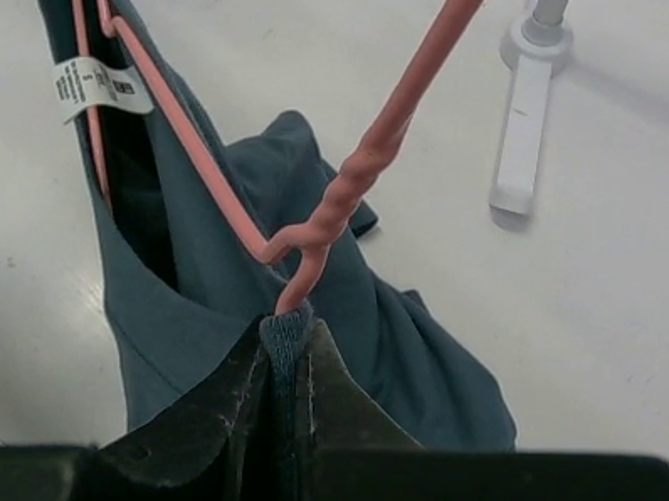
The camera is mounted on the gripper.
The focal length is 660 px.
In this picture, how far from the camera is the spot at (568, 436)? 0.452 metres
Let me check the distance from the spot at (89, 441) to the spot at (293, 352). 0.366 metres
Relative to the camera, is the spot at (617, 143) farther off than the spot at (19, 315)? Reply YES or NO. YES
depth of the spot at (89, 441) 0.434 metres
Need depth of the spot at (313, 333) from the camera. 0.130 metres
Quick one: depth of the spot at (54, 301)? 0.476 metres
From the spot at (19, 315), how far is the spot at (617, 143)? 0.498 metres
